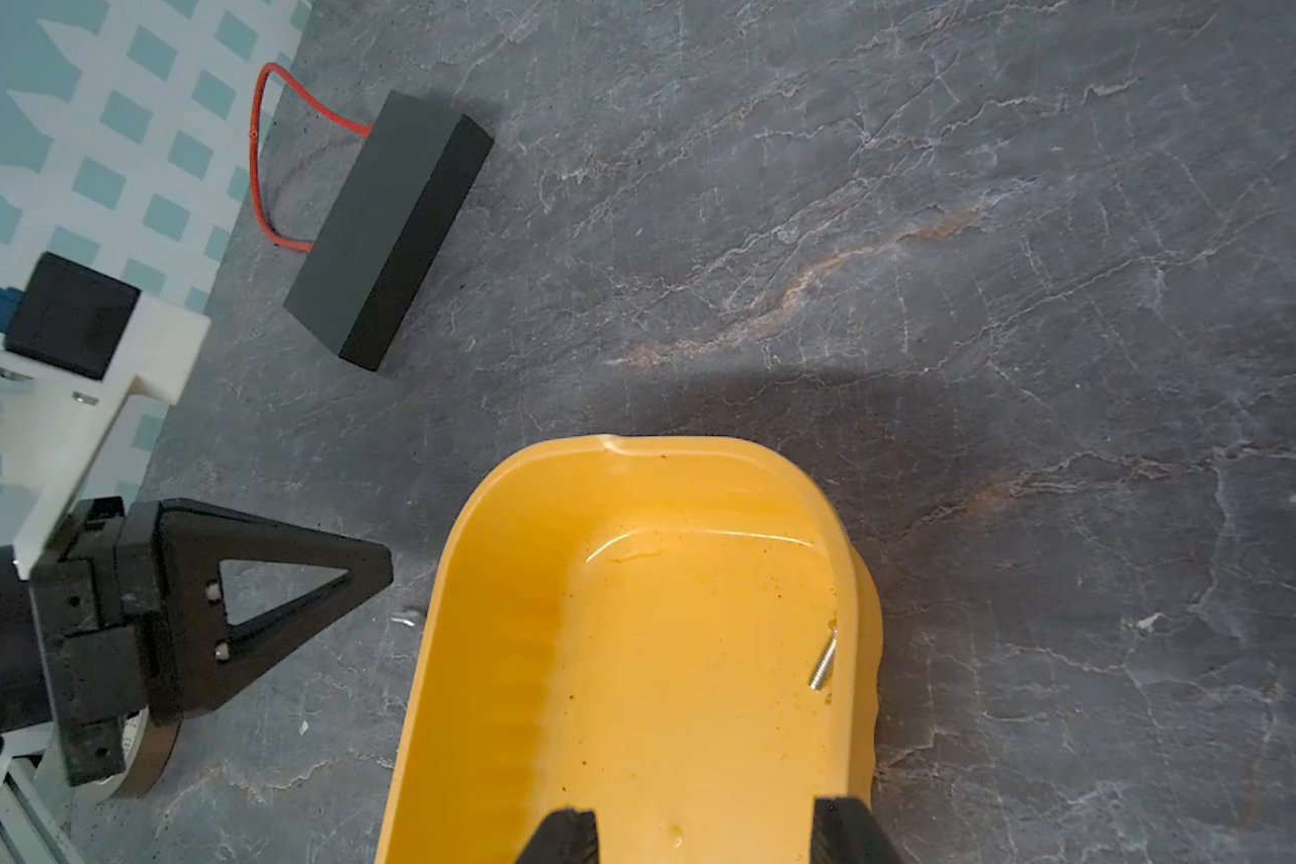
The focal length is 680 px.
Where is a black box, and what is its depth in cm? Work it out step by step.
Pixel: (425, 149)
Edge pixels: (325, 345), (446, 106)
Apparent size = sqrt((446 - 325)**2 + (345 - 106)**2) = 268 px
Actual size ~ 16.0 cm
Depth = focal length * actual size / apparent size = 680 * 16.0 / 268 = 40.6 cm
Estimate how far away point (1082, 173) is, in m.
0.241
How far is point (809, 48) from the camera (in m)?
0.321
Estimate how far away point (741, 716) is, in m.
0.251
